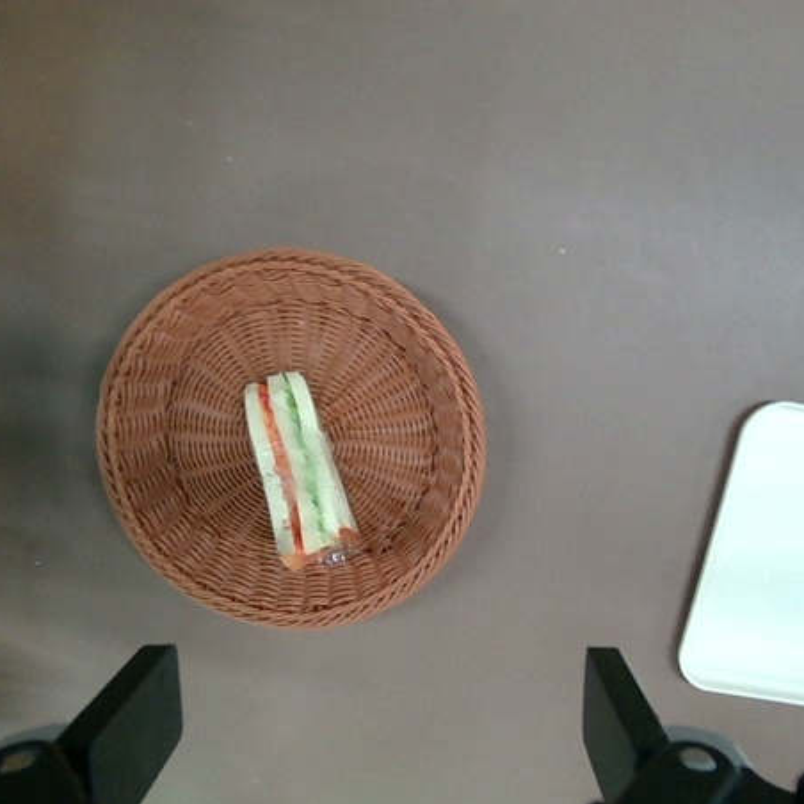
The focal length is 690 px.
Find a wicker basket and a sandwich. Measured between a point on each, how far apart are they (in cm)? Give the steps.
Wicker basket: pixel (166, 356), depth ≈ 53.3 cm
Sandwich: pixel (297, 470), depth ≈ 48.9 cm
Gap across the image ≈ 14.1 cm
Depth gap = 53.3 − 48.9 = 4.4 cm
Straight-line distance = √(gap across the image² + depth gap²) = √(14.1² + 4.4²) = 14.8 cm
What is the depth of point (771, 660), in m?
0.617
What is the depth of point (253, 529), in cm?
57.8
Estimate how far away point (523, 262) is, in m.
0.546
